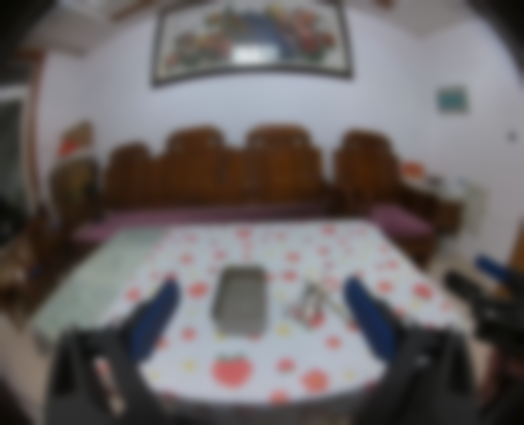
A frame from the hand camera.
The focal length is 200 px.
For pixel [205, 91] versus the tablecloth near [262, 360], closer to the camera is the tablecloth near [262, 360].
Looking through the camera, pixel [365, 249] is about 71.7 centimeters away.
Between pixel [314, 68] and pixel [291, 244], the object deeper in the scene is pixel [314, 68].
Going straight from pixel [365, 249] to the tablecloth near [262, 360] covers 58.0 centimeters.
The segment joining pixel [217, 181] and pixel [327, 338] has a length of 143.1 centimeters.
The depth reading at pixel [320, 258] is 69.1 centimeters.
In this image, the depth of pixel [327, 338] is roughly 37.8 centimeters.
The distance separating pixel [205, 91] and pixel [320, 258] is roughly 157.2 centimeters.
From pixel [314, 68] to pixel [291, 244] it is 152.0 centimeters.
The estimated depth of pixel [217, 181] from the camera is 158.3 centimeters.
